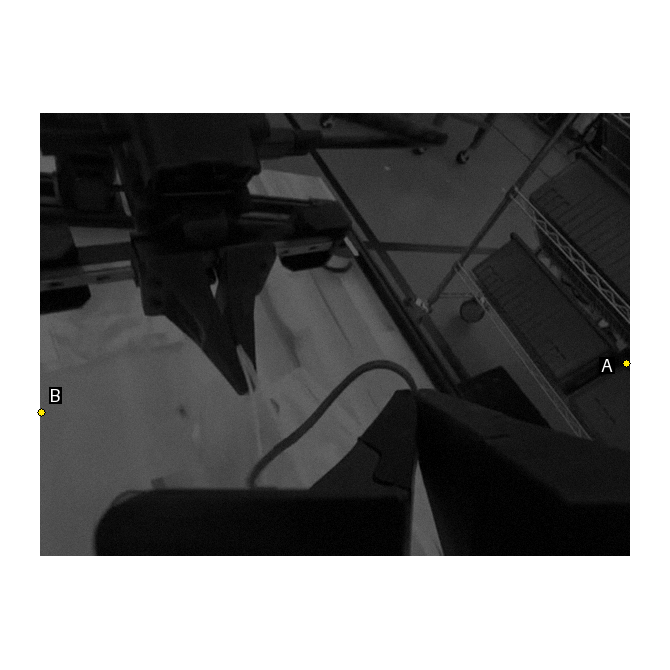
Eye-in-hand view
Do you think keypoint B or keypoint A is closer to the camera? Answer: keypoint B
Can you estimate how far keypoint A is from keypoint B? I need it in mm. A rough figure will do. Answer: 1359 millimetres
